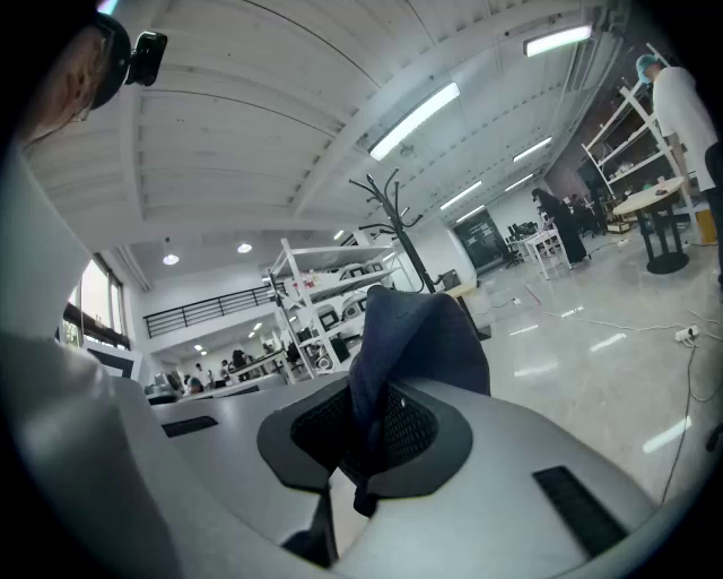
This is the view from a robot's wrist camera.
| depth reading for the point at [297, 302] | 1.58 meters |
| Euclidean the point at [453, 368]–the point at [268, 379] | 0.16 meters |
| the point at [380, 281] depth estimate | 3.26 meters |
